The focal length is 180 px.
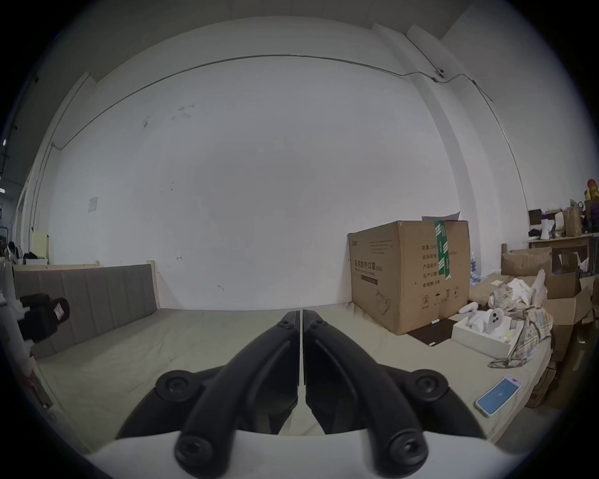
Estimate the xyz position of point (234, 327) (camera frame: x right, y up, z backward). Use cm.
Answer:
(-35.2, -47.2, -84.0)

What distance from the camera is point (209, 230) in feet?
3.831

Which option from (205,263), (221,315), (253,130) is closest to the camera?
(221,315)

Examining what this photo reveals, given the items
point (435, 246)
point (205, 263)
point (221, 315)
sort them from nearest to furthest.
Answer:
point (435, 246) < point (221, 315) < point (205, 263)

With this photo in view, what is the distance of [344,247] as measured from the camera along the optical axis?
1258 millimetres

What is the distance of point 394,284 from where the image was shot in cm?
68.8

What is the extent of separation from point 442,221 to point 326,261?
795mm

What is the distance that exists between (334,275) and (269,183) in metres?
0.817

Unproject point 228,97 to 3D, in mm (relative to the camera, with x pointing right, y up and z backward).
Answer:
(-677, 1370, -1250)

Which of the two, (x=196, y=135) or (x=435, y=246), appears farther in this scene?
(x=196, y=135)

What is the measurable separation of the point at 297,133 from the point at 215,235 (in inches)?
40.49

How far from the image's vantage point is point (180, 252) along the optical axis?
113.2 centimetres

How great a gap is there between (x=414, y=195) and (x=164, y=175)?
7.171 feet

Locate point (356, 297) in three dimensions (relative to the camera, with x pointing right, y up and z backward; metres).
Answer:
(0.389, -0.395, -1.126)

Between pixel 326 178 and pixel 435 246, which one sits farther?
pixel 326 178

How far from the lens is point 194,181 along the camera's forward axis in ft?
3.856

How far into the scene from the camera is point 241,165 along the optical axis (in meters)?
1.221

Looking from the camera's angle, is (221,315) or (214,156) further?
(214,156)

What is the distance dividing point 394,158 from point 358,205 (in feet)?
2.070

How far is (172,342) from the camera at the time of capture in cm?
58.7

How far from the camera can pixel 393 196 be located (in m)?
1.327

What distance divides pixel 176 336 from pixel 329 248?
3.619 ft

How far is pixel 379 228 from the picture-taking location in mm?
809
